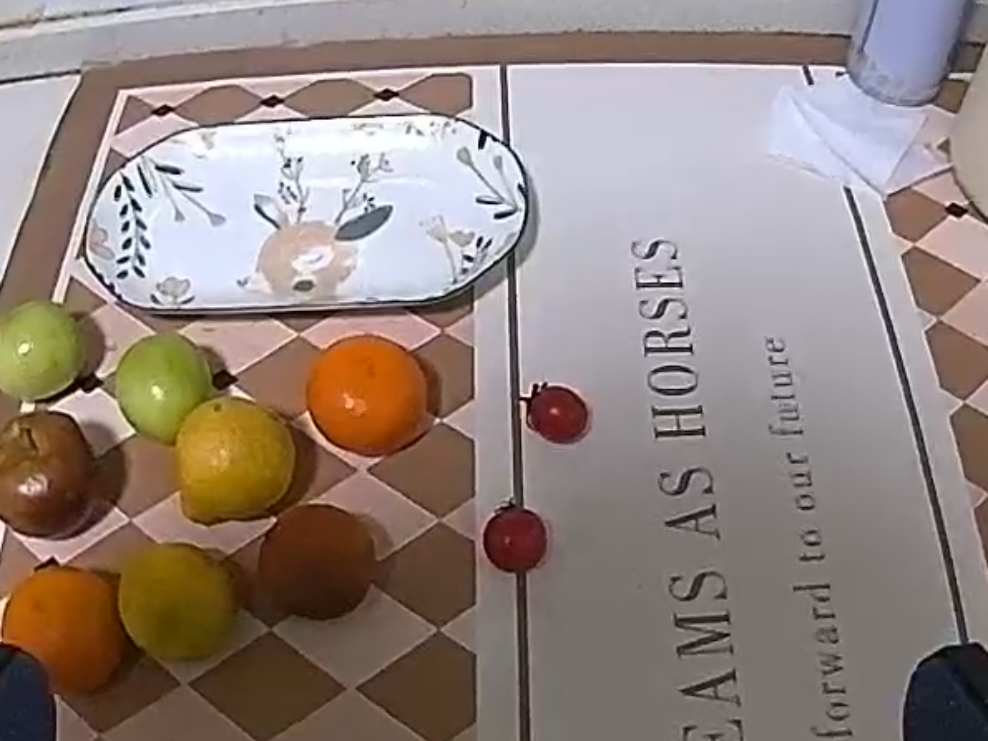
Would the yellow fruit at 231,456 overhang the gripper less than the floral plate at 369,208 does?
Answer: Yes
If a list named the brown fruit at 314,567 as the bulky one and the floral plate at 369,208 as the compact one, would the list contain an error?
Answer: Yes
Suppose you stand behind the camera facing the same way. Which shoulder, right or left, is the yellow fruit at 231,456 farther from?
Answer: Right
